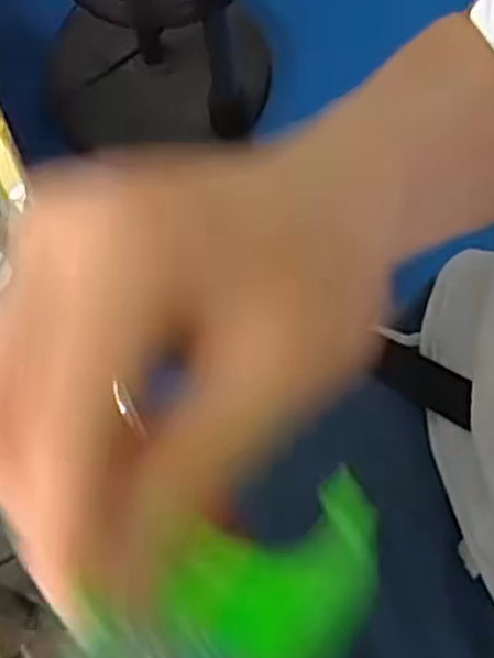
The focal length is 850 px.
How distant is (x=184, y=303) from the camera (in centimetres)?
16.7

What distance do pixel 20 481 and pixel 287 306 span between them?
2.49 inches

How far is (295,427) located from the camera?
0.183 m

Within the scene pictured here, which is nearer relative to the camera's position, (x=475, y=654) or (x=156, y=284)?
(x=156, y=284)

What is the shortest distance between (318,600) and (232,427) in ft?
0.116

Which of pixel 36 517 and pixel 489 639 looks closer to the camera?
pixel 36 517

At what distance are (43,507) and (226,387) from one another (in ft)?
0.133

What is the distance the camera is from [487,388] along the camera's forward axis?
0.447 m

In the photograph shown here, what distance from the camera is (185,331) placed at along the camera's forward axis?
0.168 m

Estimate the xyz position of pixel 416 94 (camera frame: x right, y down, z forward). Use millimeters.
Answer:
(64, -89, 314)

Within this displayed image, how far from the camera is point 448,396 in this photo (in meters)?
0.462

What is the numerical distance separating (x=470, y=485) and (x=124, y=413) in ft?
1.053

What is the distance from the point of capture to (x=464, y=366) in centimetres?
46.7

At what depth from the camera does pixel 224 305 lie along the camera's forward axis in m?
0.171

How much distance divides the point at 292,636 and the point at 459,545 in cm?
34.0

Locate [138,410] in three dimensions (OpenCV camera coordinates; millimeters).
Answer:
(-21, 15, 165)

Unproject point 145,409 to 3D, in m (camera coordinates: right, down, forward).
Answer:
(-0.019, 0.015, 0.165)

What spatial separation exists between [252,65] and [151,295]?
1.215 metres

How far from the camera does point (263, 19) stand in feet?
4.178

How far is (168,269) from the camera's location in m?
0.166
